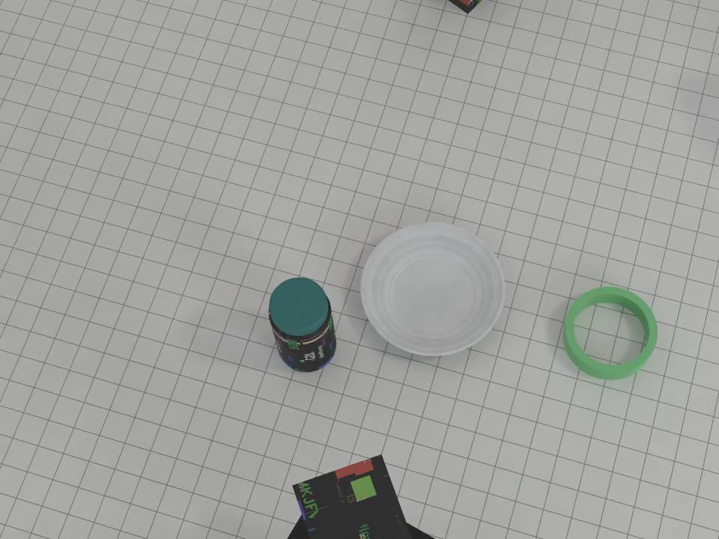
<question>Which sits further from the lens, the spot at pixel (298, 296) or the spot at pixel (666, 137)?</question>
<answer>the spot at pixel (666, 137)</answer>
<question>Which of the jar at pixel (302, 324) and the spot at pixel (266, 84) is at the front, depth-wise?</question>
<answer>the jar at pixel (302, 324)</answer>
<question>the depth at the spot at pixel (392, 83)? (Unit: m)</question>
<answer>1.44 metres</answer>
<question>The plate at pixel (433, 289) — depth? (Unit: m)</question>
<answer>1.34 metres</answer>
